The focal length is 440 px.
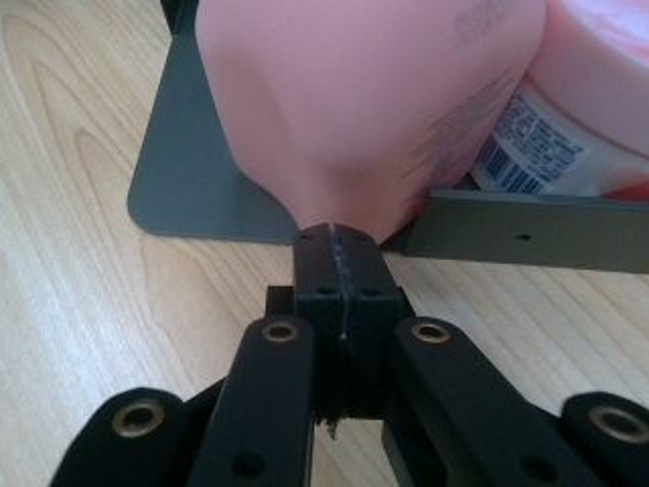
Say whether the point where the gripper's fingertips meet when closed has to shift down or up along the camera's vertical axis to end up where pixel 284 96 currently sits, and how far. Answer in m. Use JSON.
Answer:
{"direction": "up", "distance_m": 0.039}

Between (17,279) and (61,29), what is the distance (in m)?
0.127

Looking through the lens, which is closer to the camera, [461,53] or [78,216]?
[461,53]

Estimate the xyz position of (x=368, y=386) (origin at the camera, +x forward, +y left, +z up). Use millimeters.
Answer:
(82, -8, -26)

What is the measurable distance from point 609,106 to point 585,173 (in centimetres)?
2.3

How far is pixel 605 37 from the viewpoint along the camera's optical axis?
0.100 metres

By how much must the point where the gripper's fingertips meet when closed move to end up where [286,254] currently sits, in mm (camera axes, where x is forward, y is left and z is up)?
(42, 12, 2)

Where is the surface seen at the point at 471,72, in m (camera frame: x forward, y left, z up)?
(0.099, -0.032, 0.037)

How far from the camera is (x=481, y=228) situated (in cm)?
13.3

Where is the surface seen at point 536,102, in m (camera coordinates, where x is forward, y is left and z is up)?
(0.121, -0.056, 0.037)

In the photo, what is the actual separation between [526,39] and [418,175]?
3.9 centimetres

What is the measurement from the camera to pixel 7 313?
142 millimetres

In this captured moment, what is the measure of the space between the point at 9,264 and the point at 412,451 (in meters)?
0.153

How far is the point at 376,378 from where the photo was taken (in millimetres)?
81

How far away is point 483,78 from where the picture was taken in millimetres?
104

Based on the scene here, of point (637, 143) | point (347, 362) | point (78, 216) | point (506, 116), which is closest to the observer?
point (347, 362)

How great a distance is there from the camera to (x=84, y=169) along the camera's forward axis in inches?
6.57

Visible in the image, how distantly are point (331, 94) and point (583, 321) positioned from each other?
114mm

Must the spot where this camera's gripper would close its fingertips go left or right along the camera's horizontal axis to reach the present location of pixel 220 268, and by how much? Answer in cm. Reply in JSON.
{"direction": "left", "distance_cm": 3.5}

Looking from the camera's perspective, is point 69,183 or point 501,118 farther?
point 69,183

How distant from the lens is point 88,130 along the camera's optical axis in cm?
17.5

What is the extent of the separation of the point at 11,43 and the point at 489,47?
0.214 m

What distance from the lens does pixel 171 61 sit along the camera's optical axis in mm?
190

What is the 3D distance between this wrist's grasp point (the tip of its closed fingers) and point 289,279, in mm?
40

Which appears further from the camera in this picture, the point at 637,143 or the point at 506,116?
the point at 506,116

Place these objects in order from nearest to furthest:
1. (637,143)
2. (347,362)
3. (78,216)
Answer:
(347,362) < (637,143) < (78,216)

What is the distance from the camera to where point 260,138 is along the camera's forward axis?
125 mm
